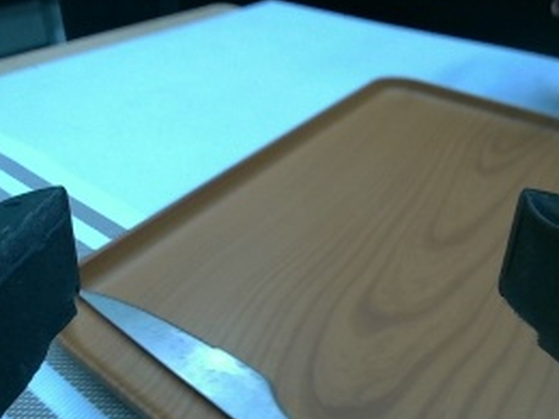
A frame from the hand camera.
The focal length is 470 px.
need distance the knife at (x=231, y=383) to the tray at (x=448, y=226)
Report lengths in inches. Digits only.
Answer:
6.4
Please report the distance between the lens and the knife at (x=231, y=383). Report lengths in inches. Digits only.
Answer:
7.1
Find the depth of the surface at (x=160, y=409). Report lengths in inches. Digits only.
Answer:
6.7
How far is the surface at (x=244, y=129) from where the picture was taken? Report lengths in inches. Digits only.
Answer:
14.5
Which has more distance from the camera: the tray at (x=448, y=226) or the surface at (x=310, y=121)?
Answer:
surface at (x=310, y=121)
